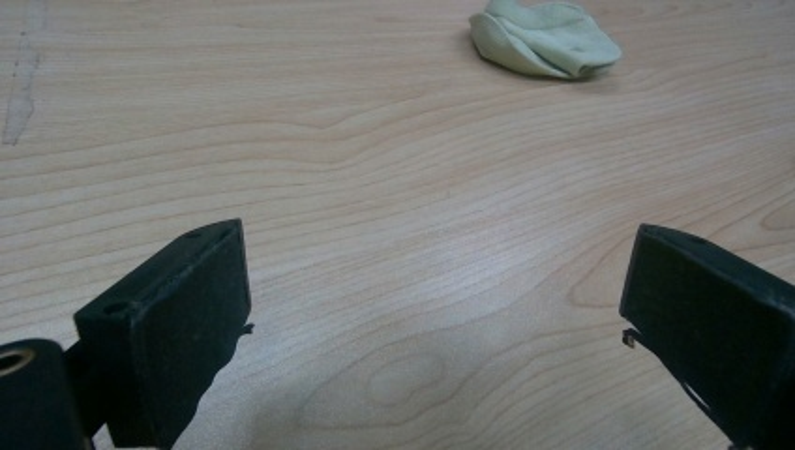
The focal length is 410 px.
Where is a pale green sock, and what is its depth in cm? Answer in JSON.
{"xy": [542, 40], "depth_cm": 26.0}
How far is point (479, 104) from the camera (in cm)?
22.2
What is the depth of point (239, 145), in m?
0.175
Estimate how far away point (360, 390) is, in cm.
11.4
